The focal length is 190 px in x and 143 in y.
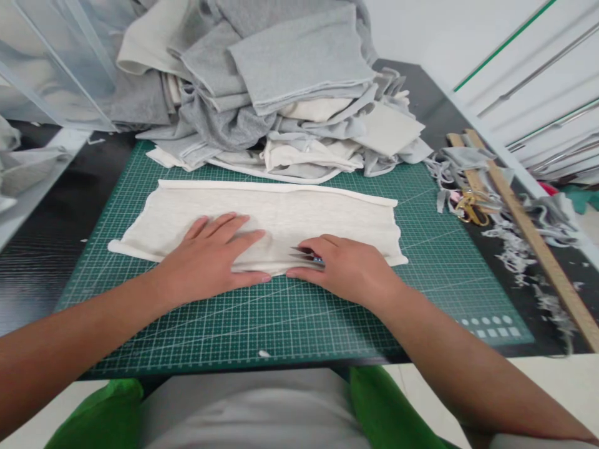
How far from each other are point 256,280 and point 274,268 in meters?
0.035

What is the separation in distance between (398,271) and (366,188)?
208 mm

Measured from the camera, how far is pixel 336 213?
340mm

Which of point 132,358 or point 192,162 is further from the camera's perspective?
point 192,162

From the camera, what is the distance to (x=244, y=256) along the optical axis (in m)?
0.261

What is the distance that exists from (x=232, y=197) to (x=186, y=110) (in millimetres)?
185

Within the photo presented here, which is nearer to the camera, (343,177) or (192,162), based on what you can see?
(192,162)

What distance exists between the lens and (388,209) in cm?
37.6

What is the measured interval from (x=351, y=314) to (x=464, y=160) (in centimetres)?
51.2

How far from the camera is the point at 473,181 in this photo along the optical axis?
1.593 feet

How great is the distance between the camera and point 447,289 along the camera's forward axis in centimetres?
33.0

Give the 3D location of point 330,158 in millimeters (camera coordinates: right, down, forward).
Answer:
(53, -158, 355)

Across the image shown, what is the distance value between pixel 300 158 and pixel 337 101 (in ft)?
0.393

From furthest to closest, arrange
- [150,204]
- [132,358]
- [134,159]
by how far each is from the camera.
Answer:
[134,159]
[150,204]
[132,358]

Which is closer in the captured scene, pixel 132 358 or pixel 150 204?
pixel 132 358

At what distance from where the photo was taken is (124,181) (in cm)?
26.9

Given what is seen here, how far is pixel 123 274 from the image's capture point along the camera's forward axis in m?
0.212

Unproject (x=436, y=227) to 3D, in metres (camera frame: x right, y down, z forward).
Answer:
(0.246, 0.008, 0.393)

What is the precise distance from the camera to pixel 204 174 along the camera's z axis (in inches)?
12.41

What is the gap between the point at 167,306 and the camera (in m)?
0.170

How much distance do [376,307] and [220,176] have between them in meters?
0.334

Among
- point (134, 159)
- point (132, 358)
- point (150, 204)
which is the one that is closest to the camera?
point (132, 358)

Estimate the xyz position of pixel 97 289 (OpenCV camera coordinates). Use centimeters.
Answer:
(-24.1, 10.4, 19.7)
